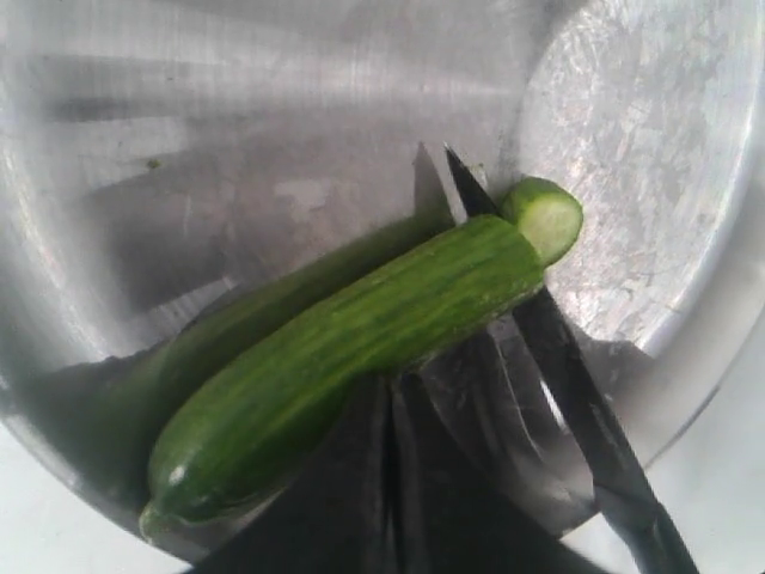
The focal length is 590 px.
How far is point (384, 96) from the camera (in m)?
0.134
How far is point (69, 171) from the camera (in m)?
0.107
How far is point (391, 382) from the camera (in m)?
0.111
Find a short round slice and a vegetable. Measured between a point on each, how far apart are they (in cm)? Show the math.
Short round slice: pixel (544, 215), depth ~ 14.7 cm
Vegetable: pixel (357, 353), depth ~ 11.1 cm
Gap across the image ~ 5.3 cm
Depth gap = 14.7 - 11.1 = 3.6 cm
Total distance = sqrt(gap across the image**2 + depth gap**2) = sqrt(5.3**2 + 3.6**2) = 6.4 cm
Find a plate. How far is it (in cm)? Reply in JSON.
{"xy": [646, 144], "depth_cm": 17.9}
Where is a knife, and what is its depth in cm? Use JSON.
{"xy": [562, 358], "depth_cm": 15.3}
